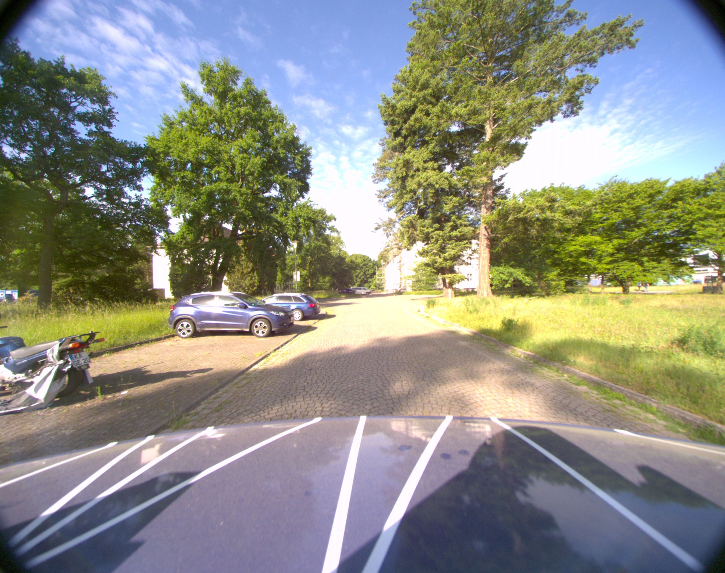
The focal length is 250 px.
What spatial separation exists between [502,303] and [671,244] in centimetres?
2228

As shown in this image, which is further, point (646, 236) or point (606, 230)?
point (606, 230)

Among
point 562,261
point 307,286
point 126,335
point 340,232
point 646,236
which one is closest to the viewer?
point 126,335

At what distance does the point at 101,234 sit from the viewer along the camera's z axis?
1546cm

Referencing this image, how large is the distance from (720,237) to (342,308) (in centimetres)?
2710

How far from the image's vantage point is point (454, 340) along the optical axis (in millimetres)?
8086

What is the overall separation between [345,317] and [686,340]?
12723 millimetres

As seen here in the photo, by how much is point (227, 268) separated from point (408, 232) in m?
21.2

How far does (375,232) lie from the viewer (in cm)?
2572

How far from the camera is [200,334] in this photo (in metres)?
8.71

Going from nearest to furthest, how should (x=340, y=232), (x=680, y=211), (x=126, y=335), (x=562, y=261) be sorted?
(x=126, y=335), (x=680, y=211), (x=562, y=261), (x=340, y=232)

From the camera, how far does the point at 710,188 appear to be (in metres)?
19.5

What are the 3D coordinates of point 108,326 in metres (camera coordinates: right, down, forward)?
(-8.30, 1.22, 8.29)

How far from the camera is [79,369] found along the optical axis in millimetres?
3931

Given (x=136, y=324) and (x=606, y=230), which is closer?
(x=136, y=324)

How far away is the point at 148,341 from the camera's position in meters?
8.37

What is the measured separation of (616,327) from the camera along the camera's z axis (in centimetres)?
737

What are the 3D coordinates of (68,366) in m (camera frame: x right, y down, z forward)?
(-4.31, 1.12, 3.72)

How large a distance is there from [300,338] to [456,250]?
13869 mm

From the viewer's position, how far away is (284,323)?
897 centimetres

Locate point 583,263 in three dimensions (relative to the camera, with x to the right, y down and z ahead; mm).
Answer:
(23558, -2788, 27321)

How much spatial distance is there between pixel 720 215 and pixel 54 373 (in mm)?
33612
